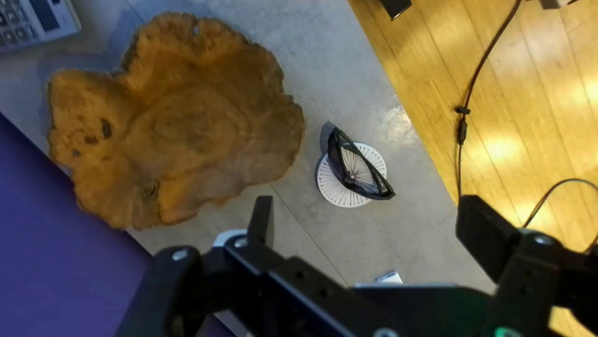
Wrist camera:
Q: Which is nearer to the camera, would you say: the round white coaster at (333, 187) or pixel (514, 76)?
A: The nearer one is the round white coaster at (333, 187).
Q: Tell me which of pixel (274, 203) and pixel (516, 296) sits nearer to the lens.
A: That would be pixel (516, 296).
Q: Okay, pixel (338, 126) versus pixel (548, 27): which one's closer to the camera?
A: Pixel (338, 126), it seems.
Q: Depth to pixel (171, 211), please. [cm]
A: The camera is 49.3 centimetres from pixel (171, 211).
